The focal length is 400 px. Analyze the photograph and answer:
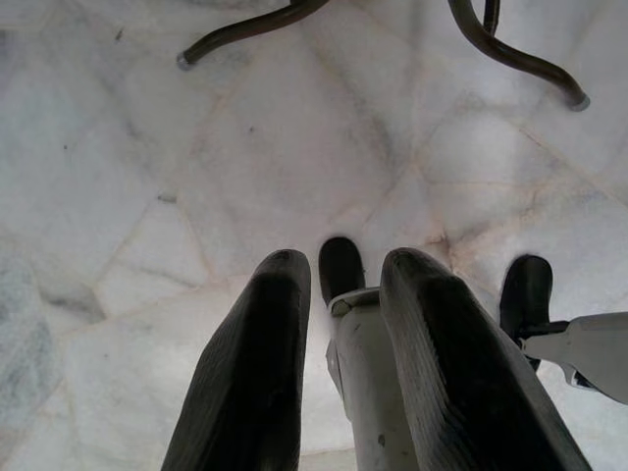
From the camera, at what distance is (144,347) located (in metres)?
0.66

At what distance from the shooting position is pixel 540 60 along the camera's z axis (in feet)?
1.69

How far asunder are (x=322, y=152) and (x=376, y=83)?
0.452 ft

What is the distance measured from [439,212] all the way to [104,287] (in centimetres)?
56.0

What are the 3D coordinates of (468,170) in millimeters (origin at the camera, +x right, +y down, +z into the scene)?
(240, -103, 633)

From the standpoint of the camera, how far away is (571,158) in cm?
62.9

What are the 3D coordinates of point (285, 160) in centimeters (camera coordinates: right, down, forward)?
(-5.2, -11.9, 63.8)

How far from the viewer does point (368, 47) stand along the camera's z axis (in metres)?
0.63

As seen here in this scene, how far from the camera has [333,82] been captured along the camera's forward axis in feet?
2.07

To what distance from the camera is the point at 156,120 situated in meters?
0.64

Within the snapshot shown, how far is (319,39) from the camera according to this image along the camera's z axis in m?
0.63

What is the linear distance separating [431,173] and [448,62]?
17.6cm

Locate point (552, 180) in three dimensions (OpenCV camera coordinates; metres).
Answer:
(0.374, -0.088, 0.631)

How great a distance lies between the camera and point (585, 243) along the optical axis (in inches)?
24.89

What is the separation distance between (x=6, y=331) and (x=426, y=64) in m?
0.82

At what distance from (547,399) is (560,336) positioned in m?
0.51

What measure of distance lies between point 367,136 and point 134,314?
1.567ft

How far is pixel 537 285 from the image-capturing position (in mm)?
614
